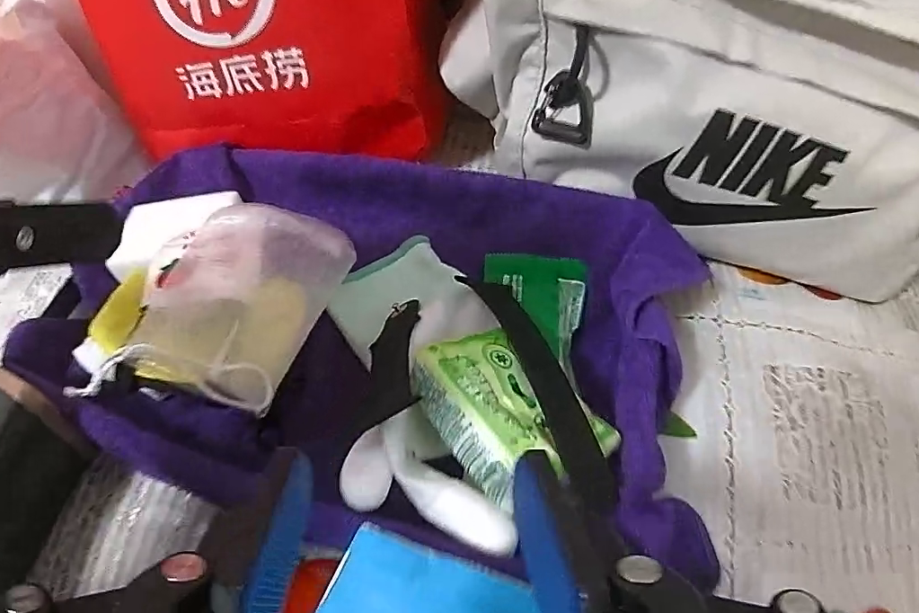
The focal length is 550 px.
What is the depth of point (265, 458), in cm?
24.4
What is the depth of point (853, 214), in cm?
22.5
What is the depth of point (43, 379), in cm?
27.0
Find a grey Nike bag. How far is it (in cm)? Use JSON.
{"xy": [806, 126], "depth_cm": 21.3}
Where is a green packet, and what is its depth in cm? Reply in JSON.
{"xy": [477, 398], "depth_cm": 19.8}
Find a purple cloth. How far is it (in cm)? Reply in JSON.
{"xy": [612, 377], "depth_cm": 24.2}
